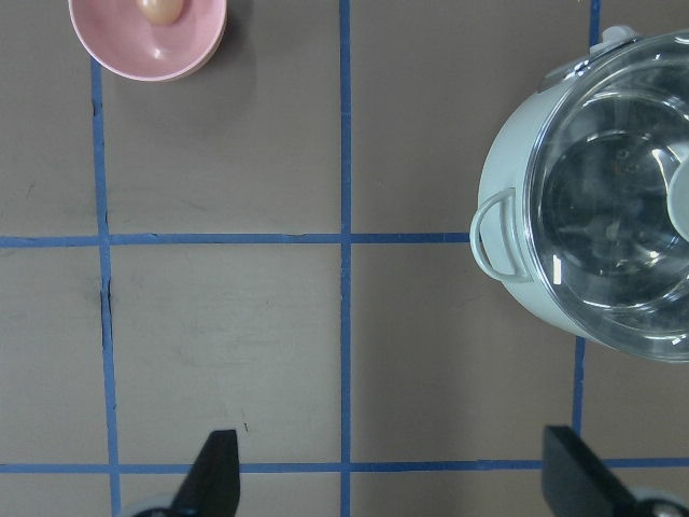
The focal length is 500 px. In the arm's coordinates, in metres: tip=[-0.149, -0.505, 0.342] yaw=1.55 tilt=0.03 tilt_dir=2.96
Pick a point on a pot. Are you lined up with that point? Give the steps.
Pot: pixel (507, 172)
Spot straight below the gripper: (358, 290)
Offset right in the picture ~ 0.120 m
Offset up in the picture ~ 0.108 m
Picture right, in the arm's axes = (cos(yaw), sin(yaw)) = (cos(1.55), sin(1.55)) = (0.021, 1.000)
Picture up, in the arm's axes = (-sin(yaw), cos(yaw)) = (-1.000, 0.021)
Move = offset right * picture right + offset up * picture up = 0.120 * (0.021, 1.000) + 0.108 * (-1.000, 0.021) = (-0.105, 0.122) m
Target = tip + move = (-0.149, -0.505) + (-0.105, 0.122) = (-0.254, -0.383) m
Distance to move = sqrt((-0.105)**2 + 0.122**2) = 0.161 m
Lined up (within 0.02 m)? 0.161 >= 0.02, so no
